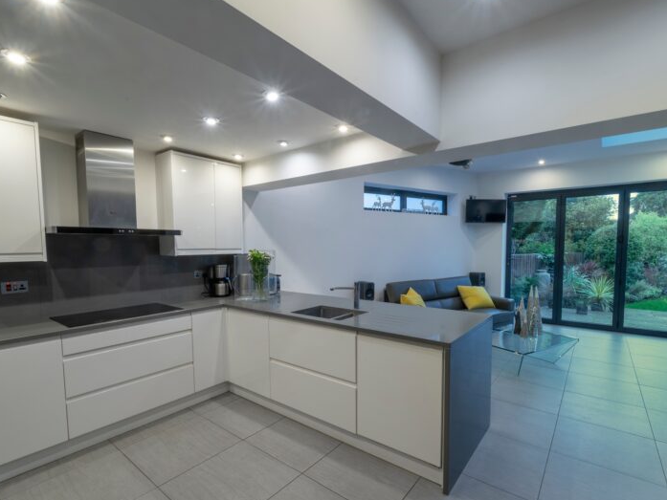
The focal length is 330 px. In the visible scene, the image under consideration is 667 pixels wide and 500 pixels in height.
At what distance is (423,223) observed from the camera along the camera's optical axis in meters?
5.49

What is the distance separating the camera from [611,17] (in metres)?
1.62

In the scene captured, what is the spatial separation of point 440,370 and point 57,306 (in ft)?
9.71

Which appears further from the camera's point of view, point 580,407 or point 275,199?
point 275,199

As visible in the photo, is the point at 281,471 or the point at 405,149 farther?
the point at 405,149

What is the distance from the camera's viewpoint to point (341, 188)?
438 cm

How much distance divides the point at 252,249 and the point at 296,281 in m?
0.67

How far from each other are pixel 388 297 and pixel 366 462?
9.35 ft

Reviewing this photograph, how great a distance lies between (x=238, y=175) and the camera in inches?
144

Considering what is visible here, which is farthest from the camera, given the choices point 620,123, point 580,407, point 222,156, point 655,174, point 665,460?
point 655,174

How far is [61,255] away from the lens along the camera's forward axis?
275 centimetres

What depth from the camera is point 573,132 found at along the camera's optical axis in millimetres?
1795

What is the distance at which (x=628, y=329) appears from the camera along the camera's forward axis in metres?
4.82

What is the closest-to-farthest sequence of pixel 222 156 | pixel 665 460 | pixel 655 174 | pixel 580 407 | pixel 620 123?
pixel 620 123, pixel 665 460, pixel 580 407, pixel 222 156, pixel 655 174

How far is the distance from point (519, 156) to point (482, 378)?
3.73 meters

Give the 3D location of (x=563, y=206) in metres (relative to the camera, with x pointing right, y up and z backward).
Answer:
(3.87, 0.70, -5.39)

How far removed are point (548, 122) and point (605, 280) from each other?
4.69m

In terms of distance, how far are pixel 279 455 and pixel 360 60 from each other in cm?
242

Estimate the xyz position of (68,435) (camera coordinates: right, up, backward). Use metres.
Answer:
(-1.79, -1.27, -2.26)

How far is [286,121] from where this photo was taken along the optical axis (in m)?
2.53

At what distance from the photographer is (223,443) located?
2361mm

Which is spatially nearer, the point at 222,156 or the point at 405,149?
the point at 405,149

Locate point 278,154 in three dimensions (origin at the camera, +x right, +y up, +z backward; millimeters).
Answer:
(-520, 929, -3340)
